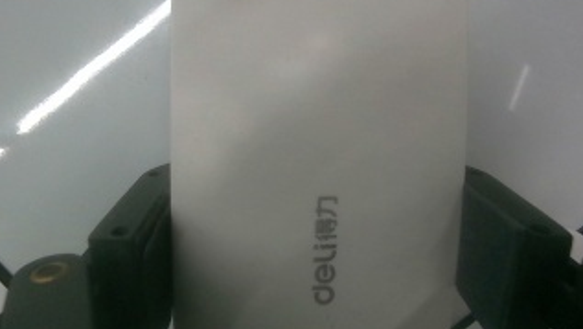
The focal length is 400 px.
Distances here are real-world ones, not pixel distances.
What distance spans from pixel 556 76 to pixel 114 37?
0.122 metres

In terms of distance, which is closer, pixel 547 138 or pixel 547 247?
pixel 547 247

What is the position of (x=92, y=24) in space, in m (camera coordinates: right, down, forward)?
(-0.049, -0.035, 0.096)

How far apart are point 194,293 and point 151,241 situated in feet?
0.059

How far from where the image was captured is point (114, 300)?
68mm

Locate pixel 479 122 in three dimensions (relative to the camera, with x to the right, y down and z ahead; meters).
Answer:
(0.053, -0.012, 0.116)

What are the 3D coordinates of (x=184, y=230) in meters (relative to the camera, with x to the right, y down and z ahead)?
(-0.022, 0.014, 0.081)

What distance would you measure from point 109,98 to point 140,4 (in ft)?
0.081

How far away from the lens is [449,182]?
8.6cm

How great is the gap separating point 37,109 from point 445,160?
0.097m

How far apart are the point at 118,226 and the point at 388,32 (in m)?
0.063

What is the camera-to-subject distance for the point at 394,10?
8.0 cm

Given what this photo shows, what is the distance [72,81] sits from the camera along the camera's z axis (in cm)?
9.7

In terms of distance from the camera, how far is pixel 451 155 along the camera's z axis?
0.085 meters

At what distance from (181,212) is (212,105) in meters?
0.023

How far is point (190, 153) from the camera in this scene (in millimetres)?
79

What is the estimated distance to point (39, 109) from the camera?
9.6cm

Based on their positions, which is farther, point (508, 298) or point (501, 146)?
point (501, 146)

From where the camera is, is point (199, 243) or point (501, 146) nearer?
point (199, 243)

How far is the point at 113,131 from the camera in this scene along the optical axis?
0.100m

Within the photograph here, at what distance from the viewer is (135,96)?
10.0cm
